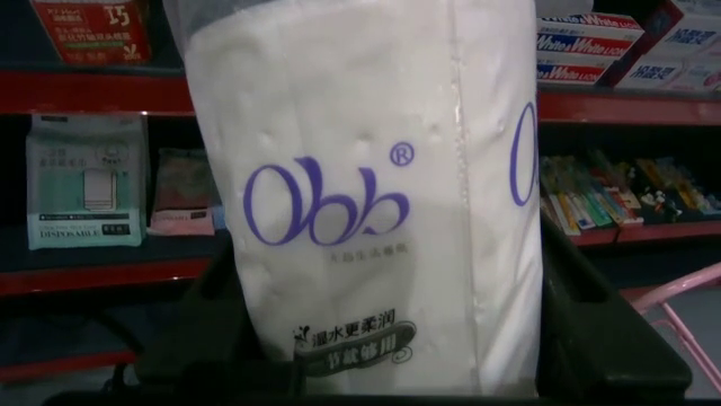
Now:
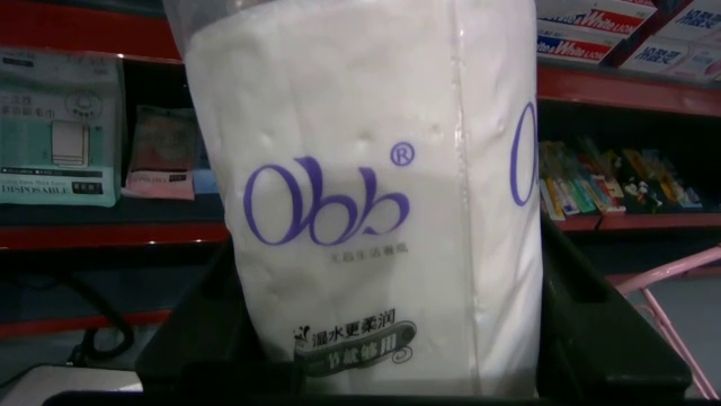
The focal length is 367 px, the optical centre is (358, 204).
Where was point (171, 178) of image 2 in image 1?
[193, 216]
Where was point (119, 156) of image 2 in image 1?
[144, 197]
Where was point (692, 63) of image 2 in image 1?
[689, 77]
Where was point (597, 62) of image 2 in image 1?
[593, 83]
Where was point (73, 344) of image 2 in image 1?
[105, 379]
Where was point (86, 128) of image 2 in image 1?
[114, 173]
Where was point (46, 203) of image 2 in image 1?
[79, 246]
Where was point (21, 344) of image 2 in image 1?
[56, 382]
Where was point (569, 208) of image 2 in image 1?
[584, 222]
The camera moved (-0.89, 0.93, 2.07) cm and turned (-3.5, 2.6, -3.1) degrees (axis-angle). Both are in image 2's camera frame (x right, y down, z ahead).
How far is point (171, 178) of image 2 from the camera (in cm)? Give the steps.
In image 1: (193, 216)
Lens distortion: small
With the camera's turn undone = (193, 216) rotated by (3.5, -2.6, 3.1) degrees = (173, 184)
Disparity in y = 184 − 178 = 6 px, too small to triangulate
Depth by eye ≈ 67.5 cm
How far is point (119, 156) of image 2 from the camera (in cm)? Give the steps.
In image 1: (144, 197)
Lens distortion: small
With the camera's turn undone = (144, 197) rotated by (3.5, -2.6, 3.1) degrees = (121, 162)
Disparity in y = 162 − 156 = 6 px, too small to triangulate
Depth by eye ≈ 65.0 cm
